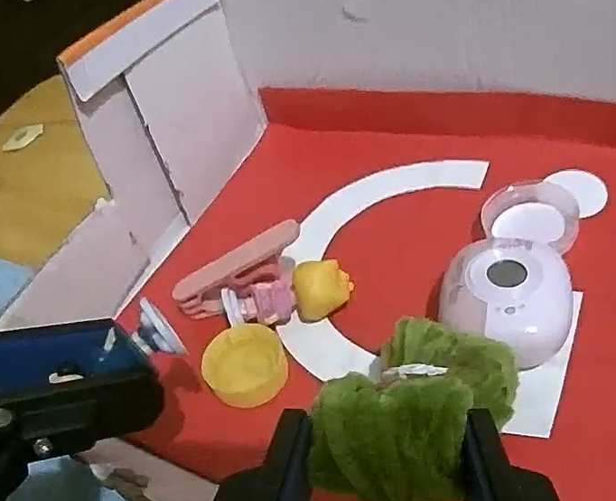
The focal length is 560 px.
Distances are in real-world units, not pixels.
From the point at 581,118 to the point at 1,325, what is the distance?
0.27m

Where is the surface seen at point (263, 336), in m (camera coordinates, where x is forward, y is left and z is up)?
(0.198, 0.016, -0.031)

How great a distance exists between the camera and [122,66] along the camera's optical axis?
9.18 inches

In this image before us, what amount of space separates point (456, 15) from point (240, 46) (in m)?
0.12

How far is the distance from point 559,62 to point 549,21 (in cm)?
2.1

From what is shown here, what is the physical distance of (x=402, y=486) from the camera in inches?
3.90

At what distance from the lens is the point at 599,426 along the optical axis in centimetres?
14.9

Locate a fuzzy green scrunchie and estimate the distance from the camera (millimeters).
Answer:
(387, 454), 100 millimeters

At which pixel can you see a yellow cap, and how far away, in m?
(244,368), 0.194 m

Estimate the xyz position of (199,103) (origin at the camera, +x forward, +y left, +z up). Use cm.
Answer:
(28.5, 5.9, 7.7)

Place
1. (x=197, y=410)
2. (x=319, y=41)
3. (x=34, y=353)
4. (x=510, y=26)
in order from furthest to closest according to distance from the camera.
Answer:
(x=319, y=41) → (x=510, y=26) → (x=197, y=410) → (x=34, y=353)

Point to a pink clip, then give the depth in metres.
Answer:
(233, 273), 0.220 metres

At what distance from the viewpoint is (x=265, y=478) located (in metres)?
0.09

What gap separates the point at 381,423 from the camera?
103 mm

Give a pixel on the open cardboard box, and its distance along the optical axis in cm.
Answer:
[477,15], 23.1 cm

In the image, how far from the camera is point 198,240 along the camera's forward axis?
0.28 metres

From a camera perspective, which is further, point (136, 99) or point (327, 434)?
point (136, 99)

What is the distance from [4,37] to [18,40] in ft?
0.14

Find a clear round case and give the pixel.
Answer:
[531, 219]

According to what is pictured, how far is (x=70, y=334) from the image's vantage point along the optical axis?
157 mm

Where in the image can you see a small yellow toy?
[321,287]

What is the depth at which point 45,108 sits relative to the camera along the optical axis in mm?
533

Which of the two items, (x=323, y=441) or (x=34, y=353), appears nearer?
(x=323, y=441)
